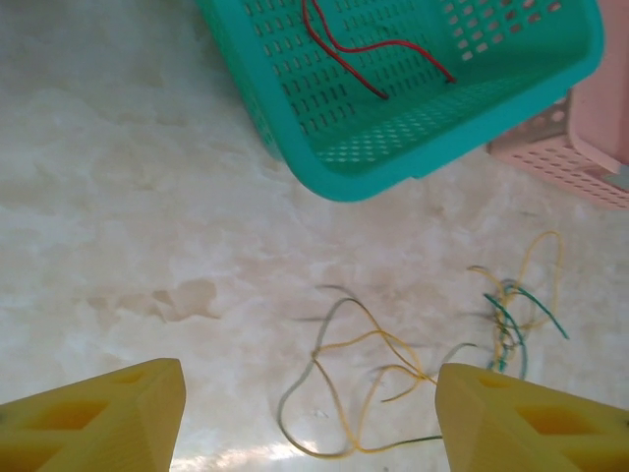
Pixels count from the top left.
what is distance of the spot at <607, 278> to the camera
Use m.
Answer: 0.430 meters
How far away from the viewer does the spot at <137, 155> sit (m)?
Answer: 0.242 meters
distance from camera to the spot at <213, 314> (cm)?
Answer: 25.7 centimeters
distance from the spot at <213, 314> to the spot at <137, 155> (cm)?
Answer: 11.3 centimeters
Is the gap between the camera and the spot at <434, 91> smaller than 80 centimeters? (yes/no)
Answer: Yes
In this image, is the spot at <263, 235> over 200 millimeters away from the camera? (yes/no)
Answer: Yes
